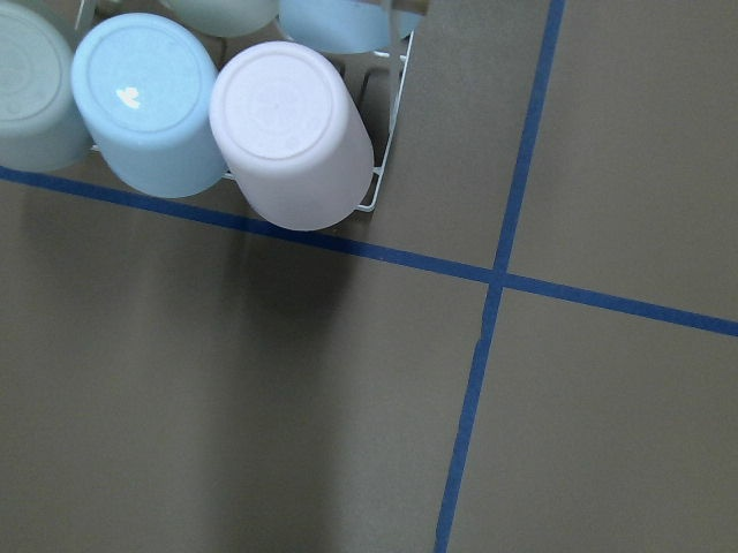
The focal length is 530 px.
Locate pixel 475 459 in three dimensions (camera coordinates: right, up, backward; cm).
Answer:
(7.3, -12.7, -36.7)

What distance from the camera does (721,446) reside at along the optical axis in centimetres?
36.3

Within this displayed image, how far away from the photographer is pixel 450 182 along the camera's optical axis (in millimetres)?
371

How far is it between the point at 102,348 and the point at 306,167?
0.805 feet

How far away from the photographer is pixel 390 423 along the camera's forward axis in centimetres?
36.9

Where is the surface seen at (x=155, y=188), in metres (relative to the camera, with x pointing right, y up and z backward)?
(-0.108, 0.043, -0.267)

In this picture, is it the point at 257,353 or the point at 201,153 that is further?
the point at 257,353

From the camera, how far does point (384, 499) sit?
368 mm

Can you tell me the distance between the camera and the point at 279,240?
1.224 ft

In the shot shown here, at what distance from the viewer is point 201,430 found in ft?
1.22

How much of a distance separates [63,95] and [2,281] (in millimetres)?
212

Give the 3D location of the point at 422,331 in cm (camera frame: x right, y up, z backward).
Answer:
(3.6, -3.9, -37.0)

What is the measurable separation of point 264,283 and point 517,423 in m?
0.20

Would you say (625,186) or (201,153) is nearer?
(201,153)

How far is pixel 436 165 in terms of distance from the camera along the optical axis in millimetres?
371

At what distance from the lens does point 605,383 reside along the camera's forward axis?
0.37 meters

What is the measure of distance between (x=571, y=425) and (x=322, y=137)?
270 millimetres

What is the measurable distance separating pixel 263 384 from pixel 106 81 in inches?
8.75

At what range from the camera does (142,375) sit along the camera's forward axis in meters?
0.37

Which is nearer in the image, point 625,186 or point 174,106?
point 174,106

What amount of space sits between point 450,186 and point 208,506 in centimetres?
28.0
